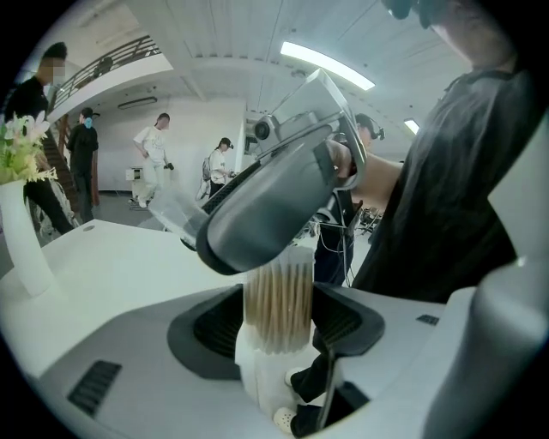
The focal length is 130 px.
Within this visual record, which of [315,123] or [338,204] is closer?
[315,123]

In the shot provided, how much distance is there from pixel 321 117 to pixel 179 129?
3.644m

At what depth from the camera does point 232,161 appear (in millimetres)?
2706

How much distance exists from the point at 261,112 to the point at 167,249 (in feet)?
13.323

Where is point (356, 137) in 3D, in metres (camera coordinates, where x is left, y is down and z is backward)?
(-0.063, -0.064, -0.079)

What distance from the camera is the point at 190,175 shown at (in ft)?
8.509

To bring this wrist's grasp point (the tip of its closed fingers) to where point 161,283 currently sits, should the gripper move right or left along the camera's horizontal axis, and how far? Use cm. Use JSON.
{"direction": "left", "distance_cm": 24.3}

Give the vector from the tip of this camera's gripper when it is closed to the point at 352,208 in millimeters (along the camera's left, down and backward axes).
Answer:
(-78, -67, -20)

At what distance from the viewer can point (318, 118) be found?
0.233ft

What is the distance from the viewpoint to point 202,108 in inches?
84.62

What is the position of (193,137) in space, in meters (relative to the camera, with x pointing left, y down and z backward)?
(1.820, -1.878, -2.338)

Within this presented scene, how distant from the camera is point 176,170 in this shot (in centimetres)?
247.1

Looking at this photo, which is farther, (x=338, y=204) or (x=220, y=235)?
(x=338, y=204)

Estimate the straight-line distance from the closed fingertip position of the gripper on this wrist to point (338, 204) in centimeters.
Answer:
8.8

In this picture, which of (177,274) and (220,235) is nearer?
(220,235)

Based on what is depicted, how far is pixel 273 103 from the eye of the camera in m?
2.436

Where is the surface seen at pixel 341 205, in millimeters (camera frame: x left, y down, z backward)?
(-66, -15, -117)

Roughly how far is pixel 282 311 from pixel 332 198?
0.346ft

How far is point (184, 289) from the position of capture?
209 mm

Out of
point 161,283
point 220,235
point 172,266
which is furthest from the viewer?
point 172,266

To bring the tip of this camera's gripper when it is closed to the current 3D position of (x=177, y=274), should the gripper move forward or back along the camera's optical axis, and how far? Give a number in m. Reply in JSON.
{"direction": "forward", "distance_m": 0.128}

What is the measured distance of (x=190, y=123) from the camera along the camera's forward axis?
2.210 m

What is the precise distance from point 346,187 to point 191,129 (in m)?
3.533

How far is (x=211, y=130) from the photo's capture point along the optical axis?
2.384 m

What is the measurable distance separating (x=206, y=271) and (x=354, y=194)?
1.082 ft

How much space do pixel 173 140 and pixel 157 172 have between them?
0.863m

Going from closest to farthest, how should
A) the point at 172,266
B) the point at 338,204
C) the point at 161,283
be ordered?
1. the point at 338,204
2. the point at 161,283
3. the point at 172,266
